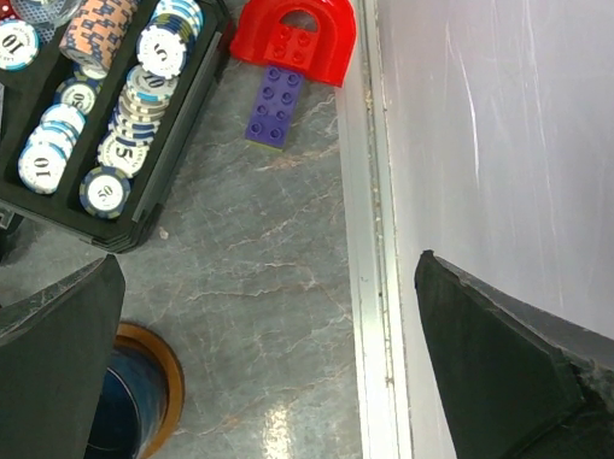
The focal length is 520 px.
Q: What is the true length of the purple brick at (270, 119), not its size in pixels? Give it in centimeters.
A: roughly 6.4 cm
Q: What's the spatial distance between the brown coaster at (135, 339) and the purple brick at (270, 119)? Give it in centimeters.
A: roughly 20.3 cm
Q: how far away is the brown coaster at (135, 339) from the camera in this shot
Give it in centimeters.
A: roughly 40.6 cm
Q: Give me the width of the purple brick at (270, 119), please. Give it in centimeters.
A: roughly 3.1 cm
